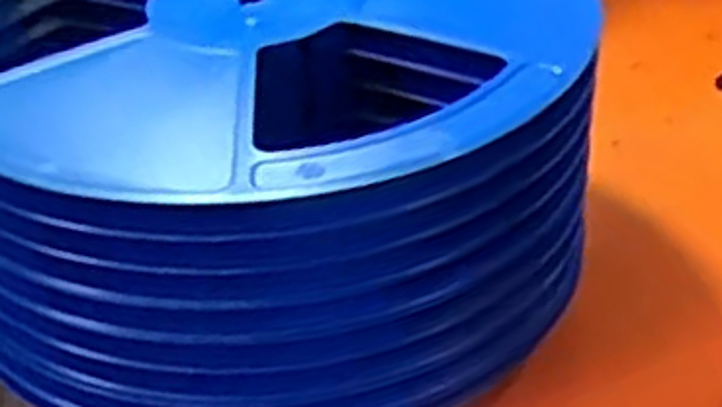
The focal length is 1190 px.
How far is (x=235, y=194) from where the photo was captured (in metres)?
0.432

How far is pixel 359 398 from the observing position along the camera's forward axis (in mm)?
494

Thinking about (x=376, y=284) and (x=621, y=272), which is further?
(x=621, y=272)

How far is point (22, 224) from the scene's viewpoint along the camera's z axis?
18.32 inches

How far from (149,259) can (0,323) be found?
0.095 meters

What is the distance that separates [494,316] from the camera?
50.9 centimetres

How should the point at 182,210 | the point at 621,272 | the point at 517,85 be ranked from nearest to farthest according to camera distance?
the point at 182,210
the point at 517,85
the point at 621,272

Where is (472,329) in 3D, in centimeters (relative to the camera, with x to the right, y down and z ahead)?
(4.7, 5.3, 50.4)

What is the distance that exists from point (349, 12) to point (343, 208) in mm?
130

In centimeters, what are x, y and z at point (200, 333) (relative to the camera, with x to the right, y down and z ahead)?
(-6.3, 5.1, 47.1)

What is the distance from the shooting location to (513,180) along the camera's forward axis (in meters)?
0.474

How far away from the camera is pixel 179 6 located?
0.551m

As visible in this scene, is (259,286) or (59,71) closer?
(259,286)

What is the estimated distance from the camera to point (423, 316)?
487mm

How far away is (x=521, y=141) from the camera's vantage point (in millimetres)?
468

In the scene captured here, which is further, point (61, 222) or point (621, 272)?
point (621, 272)

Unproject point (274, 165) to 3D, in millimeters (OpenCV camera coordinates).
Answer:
(-32, -14, 444)

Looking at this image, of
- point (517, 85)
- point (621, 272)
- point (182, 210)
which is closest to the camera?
point (182, 210)

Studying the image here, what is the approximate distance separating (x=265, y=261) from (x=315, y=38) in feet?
0.397

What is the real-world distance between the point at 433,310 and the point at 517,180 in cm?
6.3

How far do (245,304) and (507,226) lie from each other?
11.1 centimetres

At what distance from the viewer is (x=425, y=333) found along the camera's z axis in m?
0.492

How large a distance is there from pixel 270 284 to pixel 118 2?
8.22 inches
